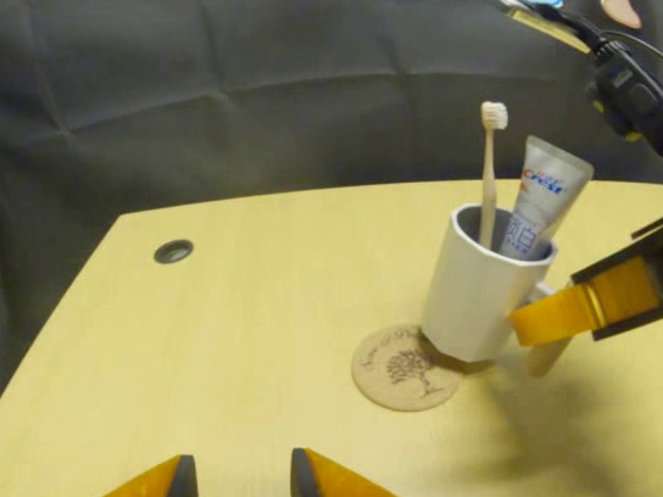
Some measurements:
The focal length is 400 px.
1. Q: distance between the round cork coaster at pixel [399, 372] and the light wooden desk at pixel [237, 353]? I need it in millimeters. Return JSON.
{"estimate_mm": 139}
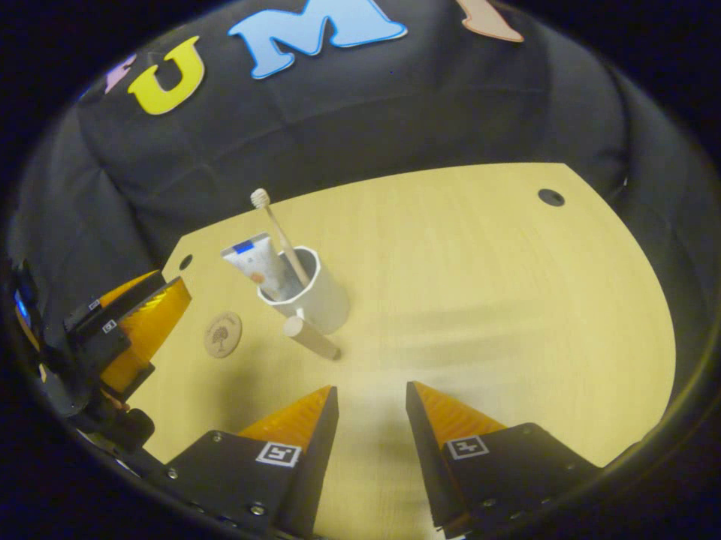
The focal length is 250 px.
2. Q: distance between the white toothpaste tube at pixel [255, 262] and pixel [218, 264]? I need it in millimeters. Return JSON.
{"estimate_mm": 382}
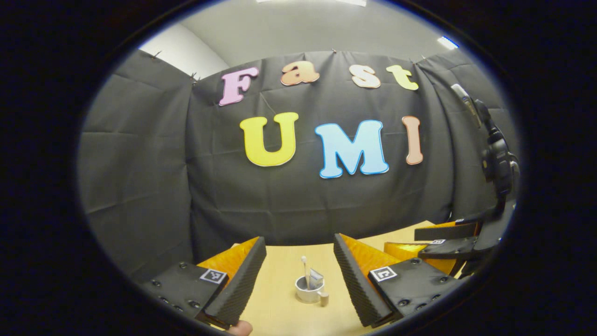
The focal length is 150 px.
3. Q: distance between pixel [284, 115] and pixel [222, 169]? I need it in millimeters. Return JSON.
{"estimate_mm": 554}
